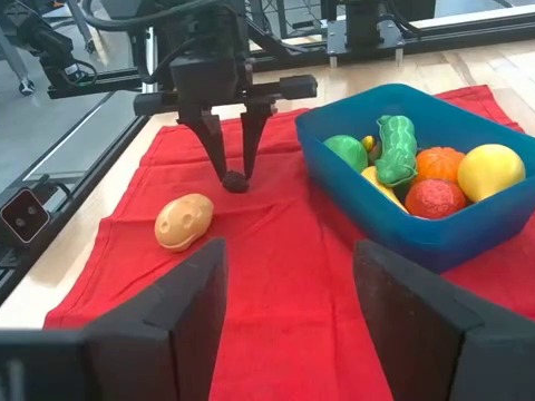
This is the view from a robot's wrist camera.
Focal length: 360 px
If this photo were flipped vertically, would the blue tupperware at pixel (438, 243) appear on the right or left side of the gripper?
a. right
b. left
a. right
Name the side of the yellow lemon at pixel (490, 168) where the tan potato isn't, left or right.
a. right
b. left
a. right
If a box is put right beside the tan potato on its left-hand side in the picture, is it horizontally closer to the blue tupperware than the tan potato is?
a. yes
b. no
b. no
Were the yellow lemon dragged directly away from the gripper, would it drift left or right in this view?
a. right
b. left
a. right
